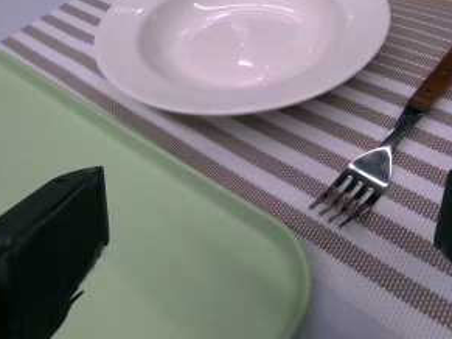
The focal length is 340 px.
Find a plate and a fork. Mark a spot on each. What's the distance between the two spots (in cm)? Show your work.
Plate: pixel (243, 31), depth ≈ 27.8 cm
Fork: pixel (395, 132), depth ≈ 20.3 cm
Gap in the image plane ≈ 12.6 cm
Depth gap = 27.8 − 20.3 = 7.5 cm
Straight-line distance = √(gap in the image plane² + depth gap²) = √(12.6² + 7.5²) = 14.7 cm
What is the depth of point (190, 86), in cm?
22.9
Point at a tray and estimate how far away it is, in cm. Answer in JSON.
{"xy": [142, 238], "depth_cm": 17.9}
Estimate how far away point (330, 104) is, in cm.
22.7
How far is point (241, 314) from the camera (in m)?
0.150
